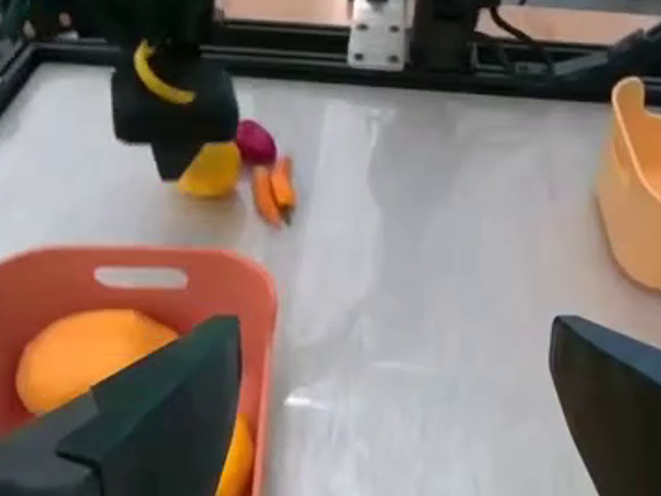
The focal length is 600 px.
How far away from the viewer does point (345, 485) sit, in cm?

Maybe 29.4 cm.

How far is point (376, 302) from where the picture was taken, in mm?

I'd say 371 mm.

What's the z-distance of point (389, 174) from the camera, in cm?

Looks like 45.1 cm.

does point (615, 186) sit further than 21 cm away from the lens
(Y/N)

Y

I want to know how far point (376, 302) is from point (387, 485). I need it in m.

My estimate is 0.114 m.

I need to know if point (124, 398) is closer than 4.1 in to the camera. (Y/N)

Y

